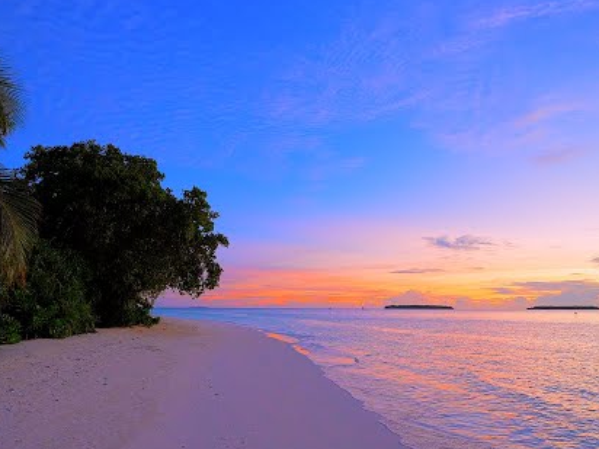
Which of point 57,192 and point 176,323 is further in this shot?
point 176,323

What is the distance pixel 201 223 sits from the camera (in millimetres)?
19625

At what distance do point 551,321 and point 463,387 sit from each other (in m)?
59.6

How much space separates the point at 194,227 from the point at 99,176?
391 cm

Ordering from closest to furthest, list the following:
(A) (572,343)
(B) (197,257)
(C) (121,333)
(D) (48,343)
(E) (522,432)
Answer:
(E) (522,432)
(D) (48,343)
(C) (121,333)
(B) (197,257)
(A) (572,343)

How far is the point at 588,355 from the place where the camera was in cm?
2232

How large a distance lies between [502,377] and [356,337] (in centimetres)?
1253

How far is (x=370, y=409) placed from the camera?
27.7 feet

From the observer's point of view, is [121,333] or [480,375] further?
[121,333]

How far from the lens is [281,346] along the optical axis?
18079 millimetres

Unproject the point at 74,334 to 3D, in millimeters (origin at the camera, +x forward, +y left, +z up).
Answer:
(15501, 6856, -3384)

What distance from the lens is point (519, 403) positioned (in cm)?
1050

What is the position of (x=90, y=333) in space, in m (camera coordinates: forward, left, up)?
(16.56, 6.78, -3.55)

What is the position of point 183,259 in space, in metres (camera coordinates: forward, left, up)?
(20.75, 4.65, -1.40)

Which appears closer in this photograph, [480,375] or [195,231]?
[480,375]

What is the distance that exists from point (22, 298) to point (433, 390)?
10268mm

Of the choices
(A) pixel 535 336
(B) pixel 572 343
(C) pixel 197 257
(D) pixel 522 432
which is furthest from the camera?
(A) pixel 535 336

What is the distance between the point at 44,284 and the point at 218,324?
18440 mm

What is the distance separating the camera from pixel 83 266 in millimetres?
17852

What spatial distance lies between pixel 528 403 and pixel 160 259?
1372 centimetres

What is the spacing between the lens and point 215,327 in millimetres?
27715

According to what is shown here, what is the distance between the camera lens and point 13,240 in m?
7.27

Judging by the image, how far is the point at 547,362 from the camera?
18823mm
